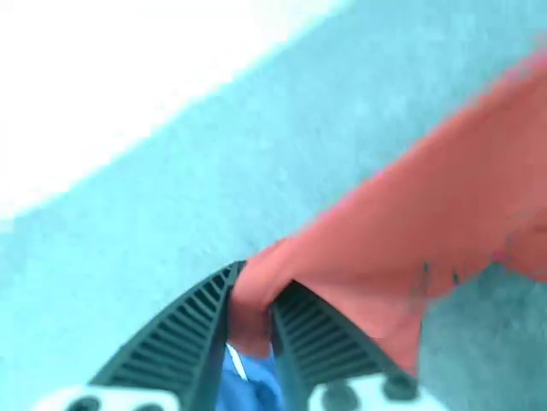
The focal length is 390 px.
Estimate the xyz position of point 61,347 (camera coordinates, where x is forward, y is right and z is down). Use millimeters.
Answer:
(465, -254, 169)

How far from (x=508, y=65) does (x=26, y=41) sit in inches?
18.86

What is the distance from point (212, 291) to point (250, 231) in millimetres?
299

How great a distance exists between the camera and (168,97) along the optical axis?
19.92 inches

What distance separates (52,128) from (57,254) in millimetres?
167

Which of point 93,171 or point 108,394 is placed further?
point 93,171

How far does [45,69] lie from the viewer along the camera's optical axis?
427 mm

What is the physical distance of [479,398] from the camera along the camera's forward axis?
0.29 meters

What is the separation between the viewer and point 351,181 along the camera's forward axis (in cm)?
39.0

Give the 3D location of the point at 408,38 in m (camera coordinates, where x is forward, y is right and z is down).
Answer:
(0.420, 0.149, -0.181)

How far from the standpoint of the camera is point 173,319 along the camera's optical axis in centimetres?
10.2

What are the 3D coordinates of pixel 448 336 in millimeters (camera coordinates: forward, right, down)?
(311, 142, 105)

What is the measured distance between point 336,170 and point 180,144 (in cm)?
21.8

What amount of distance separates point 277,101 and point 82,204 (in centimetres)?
30.7

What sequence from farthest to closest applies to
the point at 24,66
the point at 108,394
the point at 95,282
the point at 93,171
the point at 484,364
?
the point at 93,171
the point at 95,282
the point at 24,66
the point at 484,364
the point at 108,394

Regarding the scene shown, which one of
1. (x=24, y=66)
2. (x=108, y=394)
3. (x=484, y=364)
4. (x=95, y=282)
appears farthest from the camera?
(x=95, y=282)

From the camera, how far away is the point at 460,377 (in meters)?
0.30

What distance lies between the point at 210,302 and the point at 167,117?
46.0cm

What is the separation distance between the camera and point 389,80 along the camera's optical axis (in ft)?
1.36

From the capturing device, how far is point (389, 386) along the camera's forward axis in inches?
2.97

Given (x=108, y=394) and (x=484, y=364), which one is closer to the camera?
(x=108, y=394)

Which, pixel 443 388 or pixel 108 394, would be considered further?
pixel 443 388

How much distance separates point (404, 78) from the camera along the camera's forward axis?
40.7cm
